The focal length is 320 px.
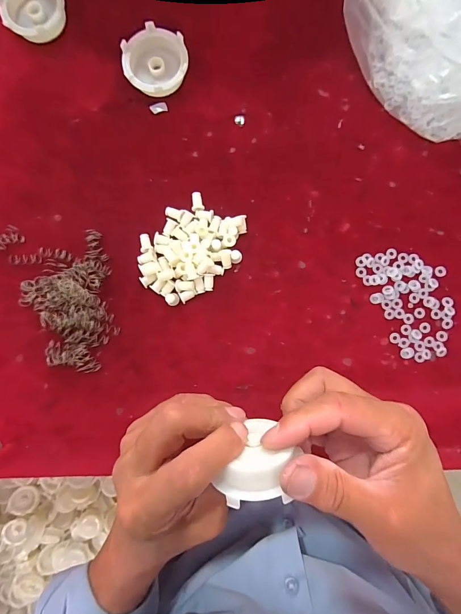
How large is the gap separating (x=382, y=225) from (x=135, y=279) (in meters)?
0.233

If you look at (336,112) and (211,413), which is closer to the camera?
(211,413)

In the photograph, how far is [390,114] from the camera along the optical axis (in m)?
0.294

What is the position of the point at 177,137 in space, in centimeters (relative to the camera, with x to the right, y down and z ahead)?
(-5.0, -16.1, 29.8)

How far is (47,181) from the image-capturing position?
0.966 feet

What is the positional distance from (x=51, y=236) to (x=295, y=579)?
0.368 meters

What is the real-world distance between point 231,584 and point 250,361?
7.60 inches

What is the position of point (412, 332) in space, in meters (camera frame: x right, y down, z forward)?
(0.164, 0.023, 0.285)

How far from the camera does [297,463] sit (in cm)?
16.2

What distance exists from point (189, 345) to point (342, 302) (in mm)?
146

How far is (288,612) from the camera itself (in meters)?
0.247

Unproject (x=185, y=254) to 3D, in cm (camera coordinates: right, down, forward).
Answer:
(-3.9, -4.5, 27.2)

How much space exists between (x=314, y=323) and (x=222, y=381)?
0.324ft

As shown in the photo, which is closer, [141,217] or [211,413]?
[211,413]

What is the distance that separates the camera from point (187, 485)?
0.525 feet

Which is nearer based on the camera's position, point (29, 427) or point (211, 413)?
point (211, 413)

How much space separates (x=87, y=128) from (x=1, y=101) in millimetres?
86

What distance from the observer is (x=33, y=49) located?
30.3cm

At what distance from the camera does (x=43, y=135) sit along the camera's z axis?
30.0cm

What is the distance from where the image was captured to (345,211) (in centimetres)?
29.2

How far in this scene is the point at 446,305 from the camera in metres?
0.285
